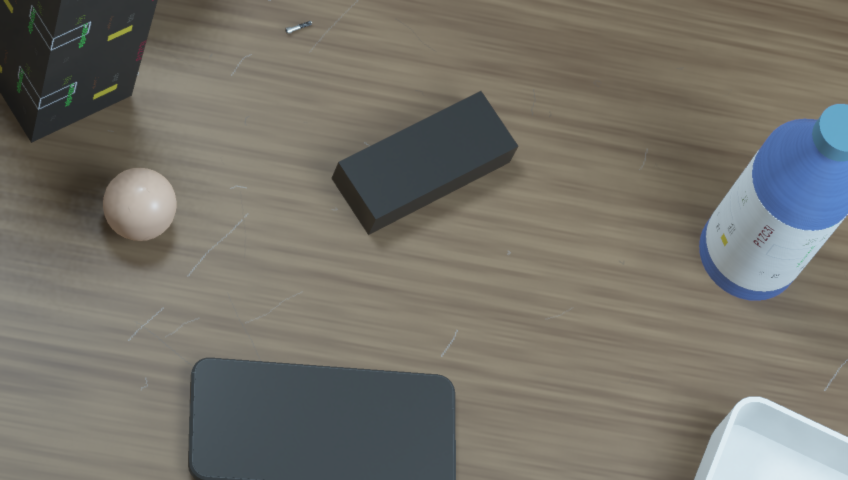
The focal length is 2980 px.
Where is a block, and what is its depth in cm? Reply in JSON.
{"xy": [424, 162], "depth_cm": 179.1}
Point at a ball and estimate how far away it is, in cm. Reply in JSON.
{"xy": [139, 204], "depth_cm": 172.1}
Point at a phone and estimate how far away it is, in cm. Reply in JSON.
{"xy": [318, 423], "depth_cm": 172.5}
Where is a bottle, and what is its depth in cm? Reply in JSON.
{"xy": [780, 208], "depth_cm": 172.0}
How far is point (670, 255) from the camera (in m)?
1.827
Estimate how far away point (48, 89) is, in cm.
170.9
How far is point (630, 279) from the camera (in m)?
1.815
